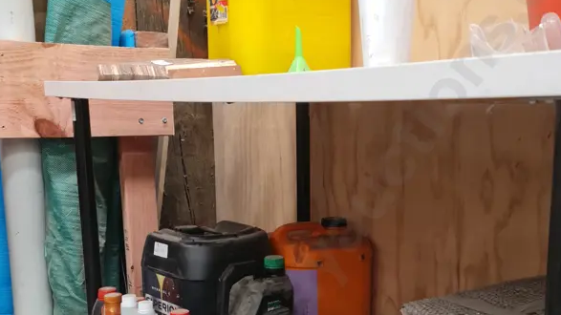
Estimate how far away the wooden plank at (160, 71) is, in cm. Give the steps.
Edges: (98, 72), (238, 66)
Physical span ≈ 28.5 cm
Span in pixels = sqrt((238 - 98)^2 + (72 - 66)^2) = 140 px
Focal length ≈ 710 px
Depth = focal length * physical span / span in pixels = 710 * 28.5 / 140 = 144.5 cm
